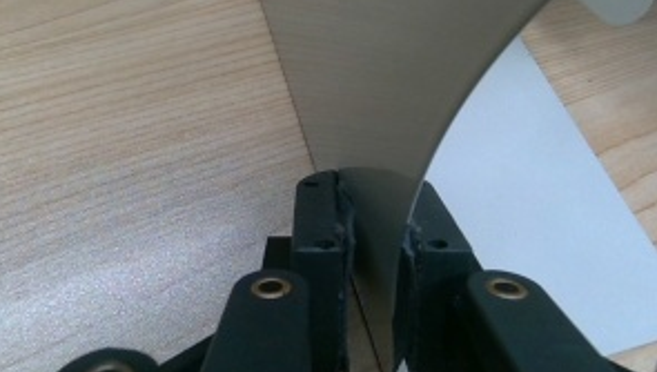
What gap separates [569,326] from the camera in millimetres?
62

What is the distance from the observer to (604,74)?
6.59 inches

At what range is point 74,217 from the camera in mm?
105

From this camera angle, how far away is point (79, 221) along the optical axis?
0.10 m

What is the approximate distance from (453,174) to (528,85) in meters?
0.05

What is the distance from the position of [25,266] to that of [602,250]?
138mm

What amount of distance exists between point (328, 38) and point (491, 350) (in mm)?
60

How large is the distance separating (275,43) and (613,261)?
10.9cm

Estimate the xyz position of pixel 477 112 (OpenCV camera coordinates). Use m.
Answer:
(0.044, -0.022, 0.146)

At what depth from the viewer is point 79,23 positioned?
0.439 feet

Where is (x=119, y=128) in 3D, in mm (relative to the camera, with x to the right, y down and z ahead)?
(-52, -14, 119)

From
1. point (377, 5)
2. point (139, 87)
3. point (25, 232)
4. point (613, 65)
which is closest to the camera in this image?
point (377, 5)

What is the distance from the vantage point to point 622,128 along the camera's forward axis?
15.5 centimetres

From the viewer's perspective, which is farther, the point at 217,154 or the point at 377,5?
the point at 217,154

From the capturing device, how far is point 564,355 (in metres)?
0.06

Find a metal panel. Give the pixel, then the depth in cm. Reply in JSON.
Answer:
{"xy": [397, 41], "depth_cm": 6.8}

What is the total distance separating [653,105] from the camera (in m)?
0.16

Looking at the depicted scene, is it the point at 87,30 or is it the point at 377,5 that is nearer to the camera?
the point at 377,5
